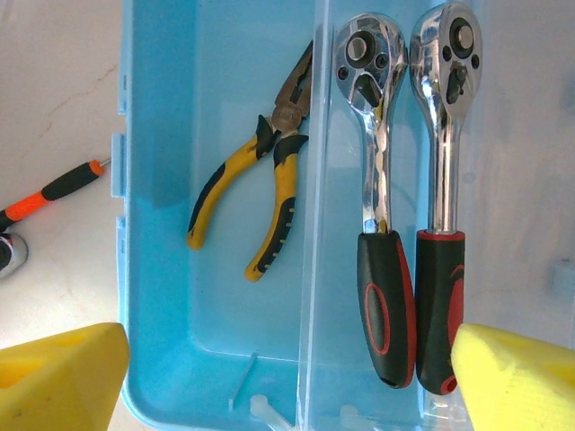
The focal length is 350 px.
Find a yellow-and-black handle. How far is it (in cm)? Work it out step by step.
Location: (288, 147)
Opposite edges: (260, 277), (296, 134)
Span in pixels = sqrt((296 - 260)^2 + (277 - 134)^2) = 147 px
Actual span: about 9.1 cm
Distance from the camera = focal length * actual span / span in pixels = 350 * 9.1 / 147 = 21.7 cm
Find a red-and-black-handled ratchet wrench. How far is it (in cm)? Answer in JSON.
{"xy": [446, 57], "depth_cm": 12.4}
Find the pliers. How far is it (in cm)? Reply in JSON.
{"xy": [278, 130], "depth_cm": 21.8}
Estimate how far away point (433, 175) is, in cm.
13.4
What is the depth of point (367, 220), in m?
0.140
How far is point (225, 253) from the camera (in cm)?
23.6
